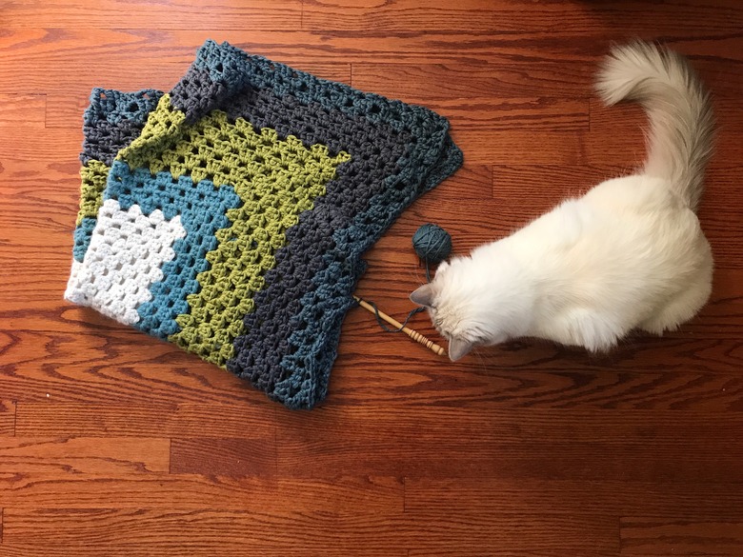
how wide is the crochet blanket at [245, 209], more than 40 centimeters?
yes

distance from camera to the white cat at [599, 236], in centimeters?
approx. 112.7 centimeters

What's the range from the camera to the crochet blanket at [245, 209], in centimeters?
approx. 126.1 centimeters

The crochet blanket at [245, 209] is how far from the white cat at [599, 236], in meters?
approx. 0.535 meters

